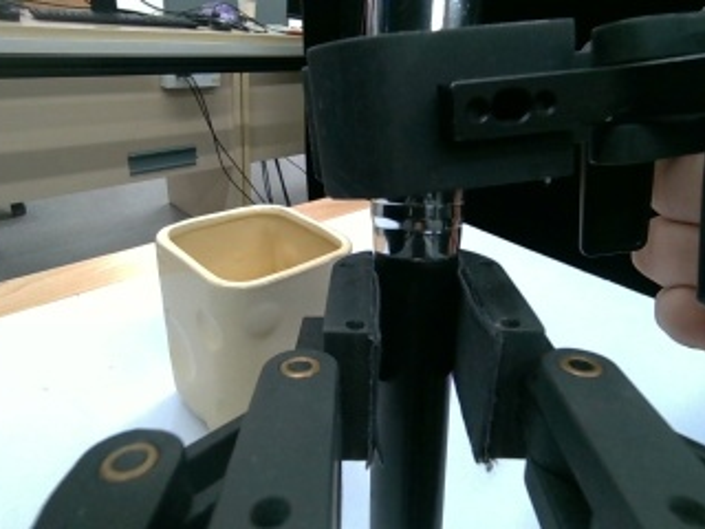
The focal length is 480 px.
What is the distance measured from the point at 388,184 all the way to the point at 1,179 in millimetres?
1455

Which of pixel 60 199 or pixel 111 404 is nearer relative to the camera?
pixel 111 404

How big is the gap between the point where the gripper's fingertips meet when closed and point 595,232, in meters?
0.060

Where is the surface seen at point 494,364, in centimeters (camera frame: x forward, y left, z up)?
(7.4, -2.2, -1.6)

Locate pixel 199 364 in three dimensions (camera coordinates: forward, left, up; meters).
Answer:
(0.245, 0.078, -0.051)

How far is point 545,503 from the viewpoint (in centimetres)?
6.7

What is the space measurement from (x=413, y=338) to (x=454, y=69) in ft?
0.161

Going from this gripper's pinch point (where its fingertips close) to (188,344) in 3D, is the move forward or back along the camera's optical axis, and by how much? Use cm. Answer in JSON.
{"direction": "forward", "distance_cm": 13.4}

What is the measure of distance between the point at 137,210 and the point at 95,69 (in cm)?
111.3

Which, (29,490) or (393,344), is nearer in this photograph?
(393,344)

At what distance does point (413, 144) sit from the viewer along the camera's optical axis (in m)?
0.064

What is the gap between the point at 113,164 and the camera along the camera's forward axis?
1.357 m

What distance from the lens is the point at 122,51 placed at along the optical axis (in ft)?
3.331

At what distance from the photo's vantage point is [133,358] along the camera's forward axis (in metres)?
0.326

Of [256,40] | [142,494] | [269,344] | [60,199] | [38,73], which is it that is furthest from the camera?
[60,199]

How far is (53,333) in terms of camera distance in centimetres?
34.4

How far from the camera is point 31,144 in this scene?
1.209m

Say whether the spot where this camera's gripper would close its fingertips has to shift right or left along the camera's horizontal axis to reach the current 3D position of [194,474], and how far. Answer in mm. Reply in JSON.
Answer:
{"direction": "left", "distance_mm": 33}

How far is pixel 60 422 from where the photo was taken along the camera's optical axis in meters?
0.275

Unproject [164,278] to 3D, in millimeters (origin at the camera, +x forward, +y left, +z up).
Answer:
(246, 96, -7)

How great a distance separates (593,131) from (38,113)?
4.653 ft

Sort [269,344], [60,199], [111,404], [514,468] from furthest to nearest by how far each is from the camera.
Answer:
[60,199] → [111,404] → [514,468] → [269,344]

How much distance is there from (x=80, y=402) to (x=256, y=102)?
1.396 m

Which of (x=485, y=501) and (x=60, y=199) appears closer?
(x=485, y=501)

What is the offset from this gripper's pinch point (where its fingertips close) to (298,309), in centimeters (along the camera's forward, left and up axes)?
(12.0, 3.8, -1.5)

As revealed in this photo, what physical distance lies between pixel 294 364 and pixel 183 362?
0.689ft

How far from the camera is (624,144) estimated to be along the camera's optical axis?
78 millimetres
